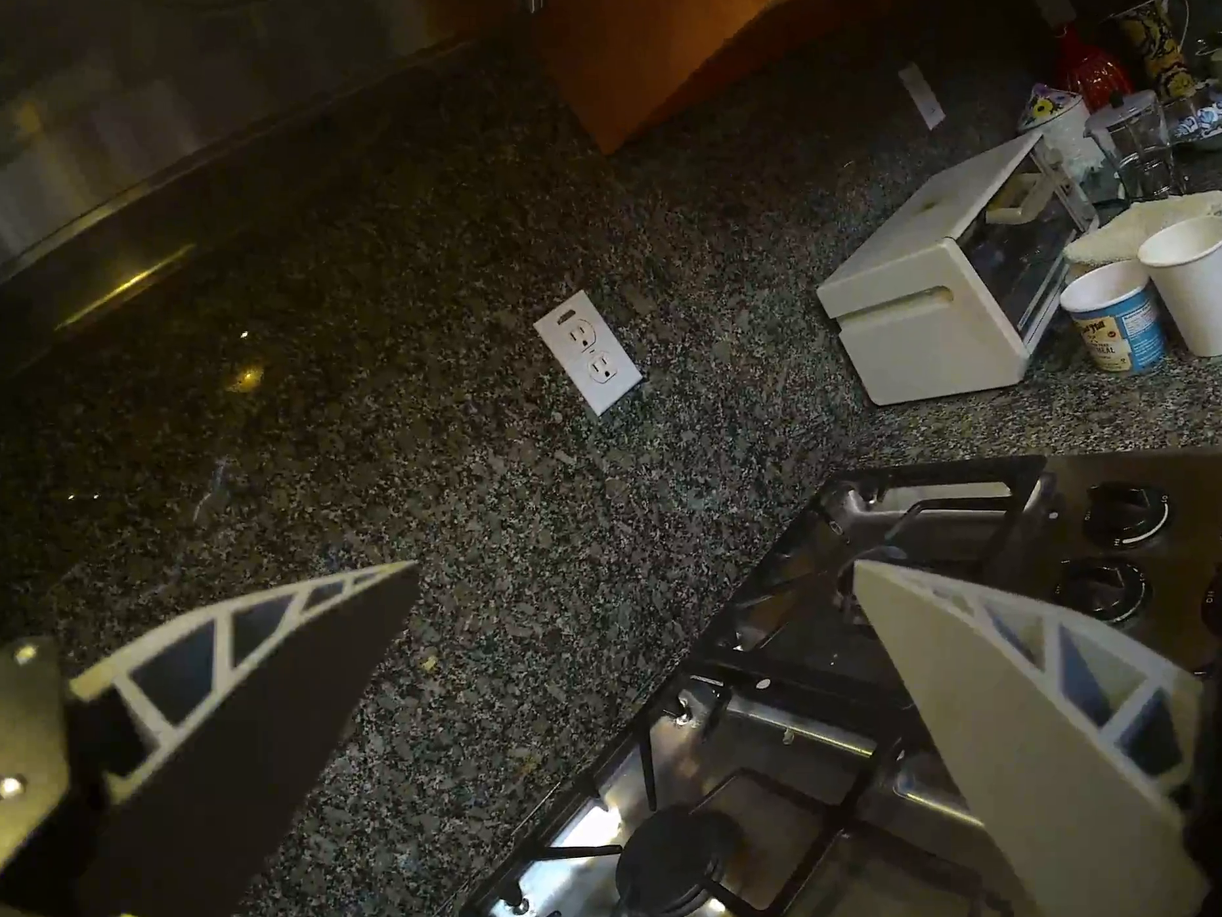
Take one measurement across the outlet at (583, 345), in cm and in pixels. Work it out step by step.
True size ≈ 11.2 cm
Edge pixels: (557, 307), (620, 397)
Size in pixels = √((620 − 557)² + (397 − 307)²) = 110 px
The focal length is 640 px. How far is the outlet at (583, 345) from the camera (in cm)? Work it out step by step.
Depth = focal length × true size ÷ size in pixels = 640 × 11.2 ÷ 110 = 65.2 cm
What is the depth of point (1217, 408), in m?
0.459
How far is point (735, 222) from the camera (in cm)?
77.2
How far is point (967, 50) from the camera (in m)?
1.144
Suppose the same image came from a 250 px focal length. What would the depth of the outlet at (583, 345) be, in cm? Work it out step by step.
Depth = focal length × true size ÷ size in pixels = 250 × 11.2 ÷ 110 = 25.5 cm
